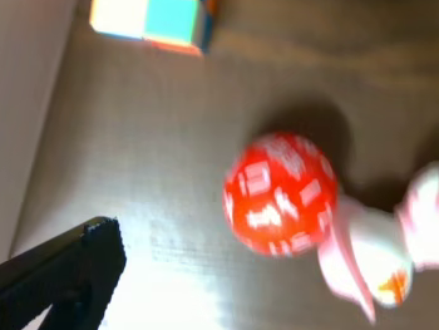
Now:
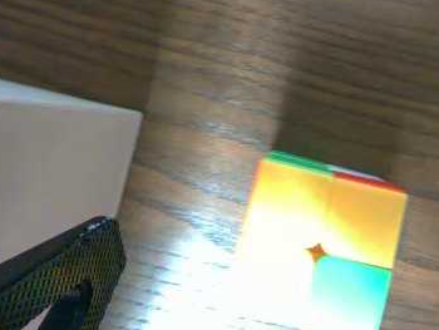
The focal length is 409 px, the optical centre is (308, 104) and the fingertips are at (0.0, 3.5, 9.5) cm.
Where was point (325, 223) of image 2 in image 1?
out of view
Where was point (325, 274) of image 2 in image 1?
[155, 3]
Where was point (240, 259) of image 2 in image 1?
out of view
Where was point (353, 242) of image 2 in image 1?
out of view
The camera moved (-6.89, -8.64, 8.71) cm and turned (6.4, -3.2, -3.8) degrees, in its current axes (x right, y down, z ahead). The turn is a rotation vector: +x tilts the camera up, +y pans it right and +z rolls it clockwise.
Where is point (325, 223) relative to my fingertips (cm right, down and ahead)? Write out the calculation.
Match in image 1: out of view, so can't triangulate
Estimated depth ≈ 12.9 cm
Right of the camera = (x - centre x) * depth / focal length = (325 - 308) * 12.9 / 409 = 0.5 cm
Down from the camera = (y - centre y) * depth / focal length = (223 - 104) * 12.9 / 409 = 3.8 cm
Offset = (right, down, depth) - fingertips = (0.5, 3.8, 12.9) - (0.0, 3.5, 9.5) = (0.5, 0.3, 3.4) cm
Between the fingers? no
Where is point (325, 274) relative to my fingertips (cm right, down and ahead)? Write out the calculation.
Match in image 1: (155, 3)
Lens distortion: small
With the camera's turn undone = (155, 3) rotated by (-6.4, 3.2, 3.8) degrees = (189, 43)
Parallax in y = 43 - 274 = -231 px
Pixels from centre = 43 - 104 = -61 px
Depth = (focal length * move down - pixels from centre * move ahead) / parallax = (409 * (-8.64) - (-61) * 8.71) / (-231) = (-3533.76 - (-531.31)) / (-231) = -3002.45 / (-231) = 13.0 cm
Right of the camera = (x - centre x) * depth / focal length = (325 - 308) * 13.0 / 409 = 0.5 cm
Down from the camera = (y - centre y) * depth / focal length = (274 - 104) * 13.0 / 409 = 5.4 cm
Offset = (right, down, depth) - fingertips = (0.5, 5.4, 13.0) - (0.0, 3.5, 9.5) = (0.5, 1.9, 3.5) cm
Between the fingers? no
